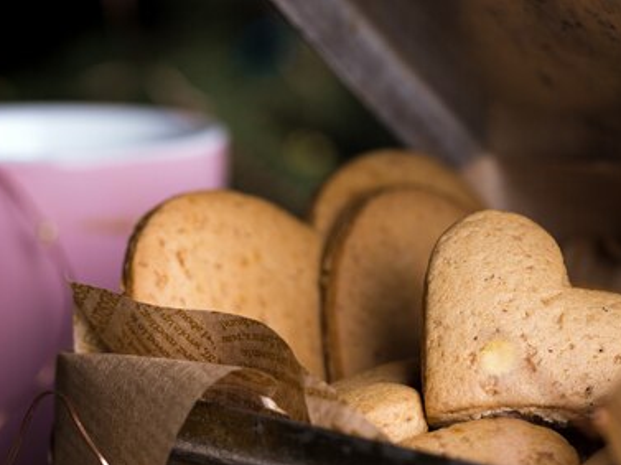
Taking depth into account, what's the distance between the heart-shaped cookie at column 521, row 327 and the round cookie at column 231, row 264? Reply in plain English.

It's about 7.9 centimeters.

